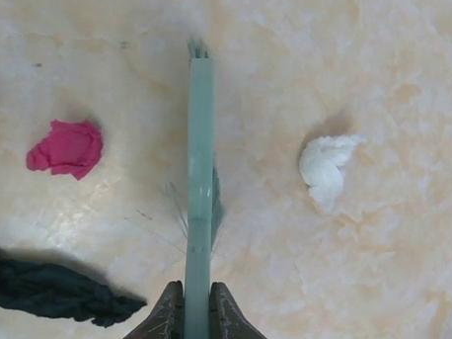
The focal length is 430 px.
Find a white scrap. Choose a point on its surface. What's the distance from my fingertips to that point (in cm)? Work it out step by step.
Where the fingertips would meet: pixel (200, 291), depth ≈ 14.9 cm
White scrap: pixel (329, 150), depth ≈ 29.0 cm
Forward = object depth - fingertip depth = 29.0 - 14.9 = 14.1 cm
Right of the fingertips ≈ 8.4 cm
Down from the fingertips ≈ -7.6 cm
Straight-line distance = sqrt(forward^2 + right^2 + down^2) = sqrt(14.1^2 + 8.4^2 + (-7.6)^2) = 18.1 cm
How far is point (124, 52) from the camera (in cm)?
23.6
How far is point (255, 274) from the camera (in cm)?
32.6
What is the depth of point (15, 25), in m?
0.213
